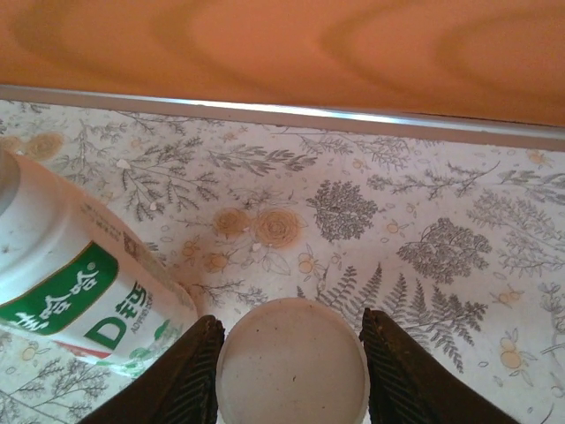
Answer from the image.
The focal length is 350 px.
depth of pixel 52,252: 112 millimetres.
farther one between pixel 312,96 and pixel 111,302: Pixel 312,96.
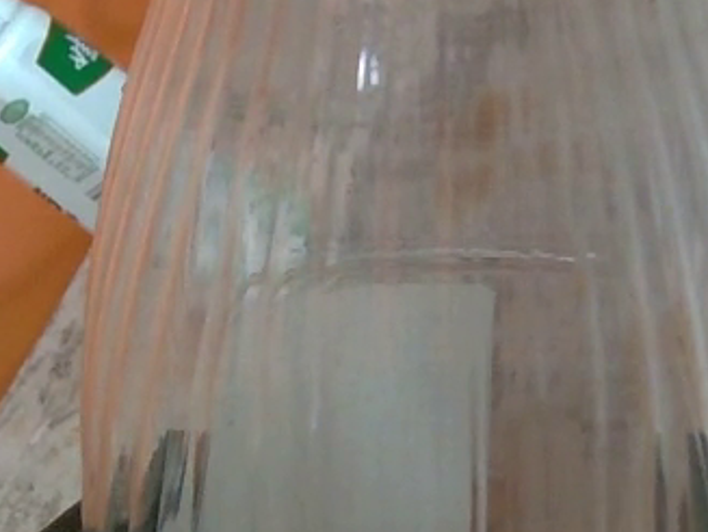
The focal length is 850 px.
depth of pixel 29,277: 606 millimetres.
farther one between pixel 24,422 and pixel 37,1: Pixel 37,1.
